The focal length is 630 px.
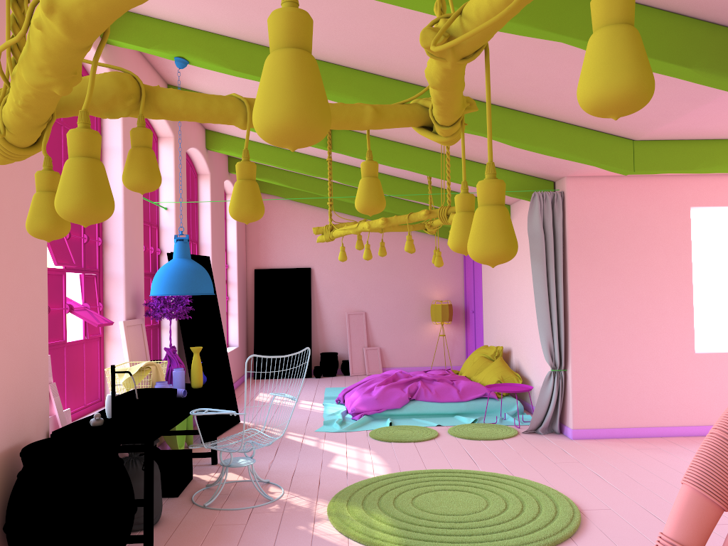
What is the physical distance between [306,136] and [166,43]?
16.6 ft

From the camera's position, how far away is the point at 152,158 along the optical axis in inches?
66.6

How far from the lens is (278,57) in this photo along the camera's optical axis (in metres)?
0.78

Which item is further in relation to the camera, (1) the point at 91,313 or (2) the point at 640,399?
(2) the point at 640,399

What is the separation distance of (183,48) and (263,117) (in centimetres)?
500

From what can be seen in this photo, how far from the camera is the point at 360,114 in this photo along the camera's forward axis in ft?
6.40

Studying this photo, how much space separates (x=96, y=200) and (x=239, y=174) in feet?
2.27

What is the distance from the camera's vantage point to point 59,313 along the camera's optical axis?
4.85m

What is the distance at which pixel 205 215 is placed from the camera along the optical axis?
9.56 m

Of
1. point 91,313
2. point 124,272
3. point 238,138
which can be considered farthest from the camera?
point 238,138

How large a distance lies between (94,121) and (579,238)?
201 inches

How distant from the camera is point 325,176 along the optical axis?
30.5 ft

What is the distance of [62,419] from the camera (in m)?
4.60

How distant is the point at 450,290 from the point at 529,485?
7.94 metres

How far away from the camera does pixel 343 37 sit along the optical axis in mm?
4700

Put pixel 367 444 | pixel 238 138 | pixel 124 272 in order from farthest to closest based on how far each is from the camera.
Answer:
pixel 238 138 → pixel 367 444 → pixel 124 272

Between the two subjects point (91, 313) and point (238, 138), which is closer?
point (91, 313)

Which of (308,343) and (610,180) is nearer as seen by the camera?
(610,180)

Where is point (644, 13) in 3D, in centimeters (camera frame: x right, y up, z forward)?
(147, 140, 331)

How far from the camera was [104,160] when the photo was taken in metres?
5.74

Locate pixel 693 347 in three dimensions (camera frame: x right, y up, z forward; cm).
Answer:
(369, -75, 707)

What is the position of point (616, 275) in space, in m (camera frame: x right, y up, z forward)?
(2.83, 0.05, 7.06)

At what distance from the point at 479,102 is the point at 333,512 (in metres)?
3.51
